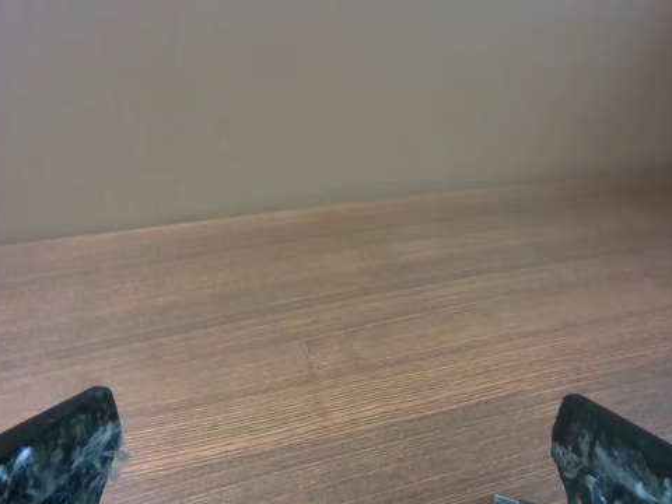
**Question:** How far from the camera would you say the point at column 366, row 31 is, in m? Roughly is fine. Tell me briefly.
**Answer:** Along the camera's viewing axis, the point at column 366, row 31 is 0.57 metres out.

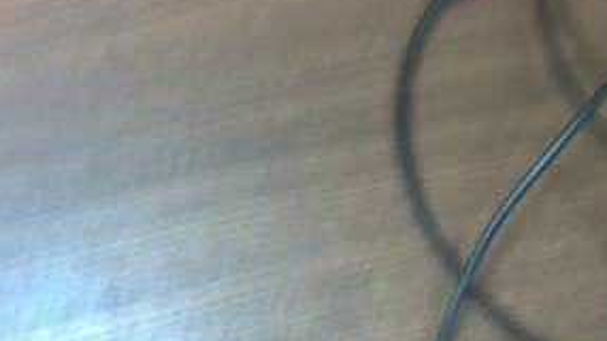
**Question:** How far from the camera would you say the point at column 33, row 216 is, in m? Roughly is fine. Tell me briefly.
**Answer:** Along the camera's viewing axis, the point at column 33, row 216 is 0.28 metres out.

